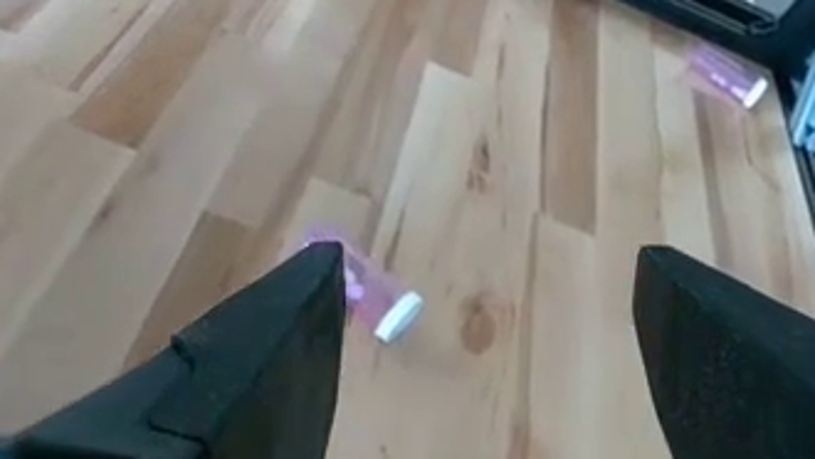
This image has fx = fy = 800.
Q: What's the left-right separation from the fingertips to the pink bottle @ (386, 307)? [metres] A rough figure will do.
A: left by 0.03
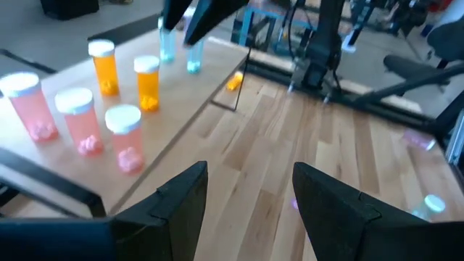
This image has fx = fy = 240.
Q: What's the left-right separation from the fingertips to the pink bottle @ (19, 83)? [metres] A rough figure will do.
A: left by 0.19
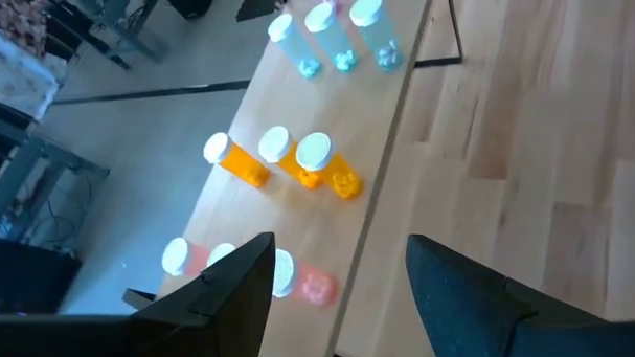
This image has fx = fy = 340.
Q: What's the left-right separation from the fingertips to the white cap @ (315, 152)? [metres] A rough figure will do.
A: left by 0.01
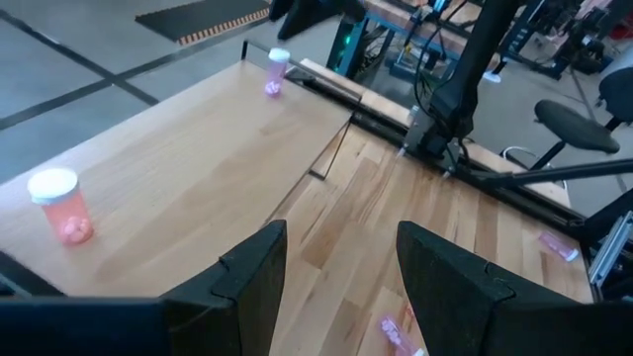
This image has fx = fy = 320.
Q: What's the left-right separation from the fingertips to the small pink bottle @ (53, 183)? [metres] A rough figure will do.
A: left by 0.19
